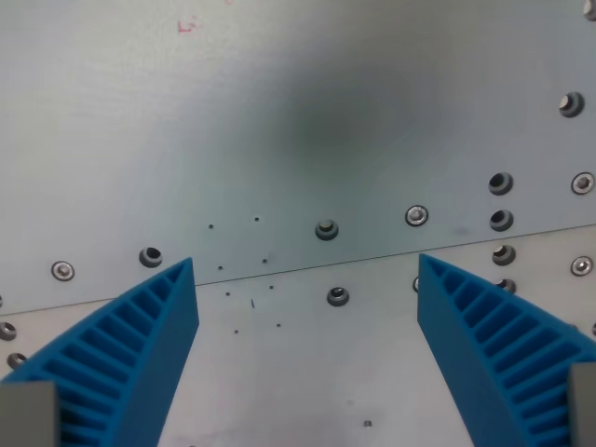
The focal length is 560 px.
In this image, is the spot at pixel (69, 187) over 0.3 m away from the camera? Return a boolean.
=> true
